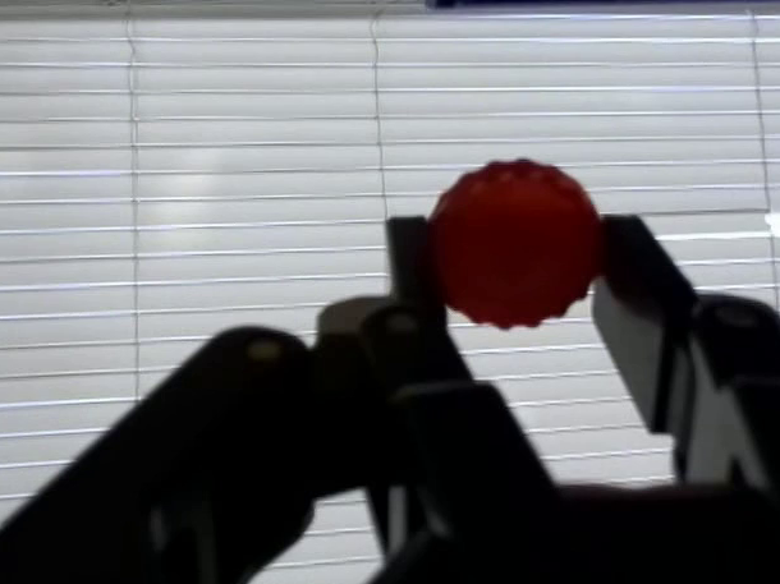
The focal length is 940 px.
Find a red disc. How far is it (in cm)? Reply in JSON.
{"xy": [513, 219], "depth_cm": 15.9}
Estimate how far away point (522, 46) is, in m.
0.778
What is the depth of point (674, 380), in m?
0.133
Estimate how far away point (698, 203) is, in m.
0.785
